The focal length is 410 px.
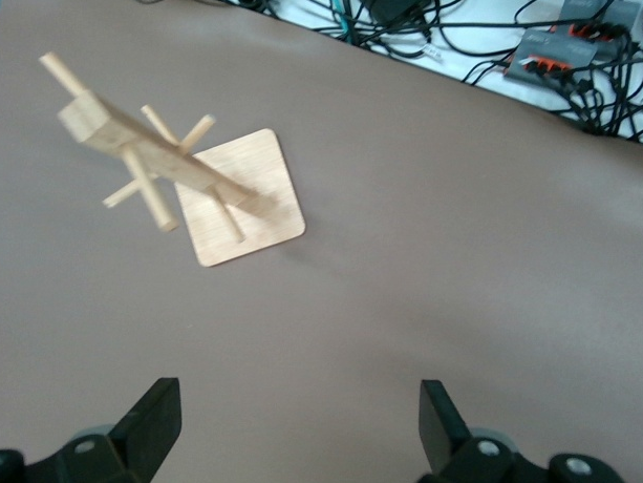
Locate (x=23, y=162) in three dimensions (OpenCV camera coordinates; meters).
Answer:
(-0.459, -0.122, 0.627)

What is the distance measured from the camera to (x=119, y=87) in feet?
2.032

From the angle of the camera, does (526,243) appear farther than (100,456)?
Yes

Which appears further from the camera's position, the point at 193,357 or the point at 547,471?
the point at 193,357

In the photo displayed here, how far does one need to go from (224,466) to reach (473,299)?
42.6cm

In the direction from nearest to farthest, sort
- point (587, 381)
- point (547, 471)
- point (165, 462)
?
point (547, 471) → point (587, 381) → point (165, 462)

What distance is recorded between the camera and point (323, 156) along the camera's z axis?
58.6cm

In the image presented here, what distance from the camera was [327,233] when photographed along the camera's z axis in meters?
0.581

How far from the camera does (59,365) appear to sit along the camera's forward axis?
606 millimetres

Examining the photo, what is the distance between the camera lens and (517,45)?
1.892 feet

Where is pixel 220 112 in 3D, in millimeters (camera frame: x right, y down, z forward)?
(-148, -190, 603)

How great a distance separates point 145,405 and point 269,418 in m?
0.492

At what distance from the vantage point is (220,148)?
0.591 m

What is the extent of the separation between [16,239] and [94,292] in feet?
0.495

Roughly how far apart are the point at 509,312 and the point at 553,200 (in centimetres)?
16.6

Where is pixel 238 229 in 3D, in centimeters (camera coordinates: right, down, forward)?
(-8.7, -1.3, 42.8)

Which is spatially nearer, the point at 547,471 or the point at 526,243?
the point at 547,471

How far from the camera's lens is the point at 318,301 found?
0.578 metres

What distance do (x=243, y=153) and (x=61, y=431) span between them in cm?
49.3

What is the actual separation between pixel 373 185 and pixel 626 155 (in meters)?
0.347

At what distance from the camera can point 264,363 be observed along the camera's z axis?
0.580 metres

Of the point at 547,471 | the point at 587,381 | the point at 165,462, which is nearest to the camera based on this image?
the point at 547,471

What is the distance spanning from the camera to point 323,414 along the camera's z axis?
0.569 meters
